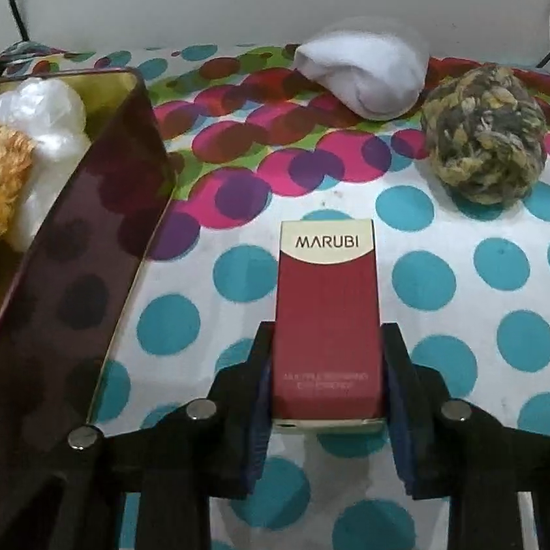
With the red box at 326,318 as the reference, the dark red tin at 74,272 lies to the left in the picture.
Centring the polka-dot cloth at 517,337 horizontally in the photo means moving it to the left.
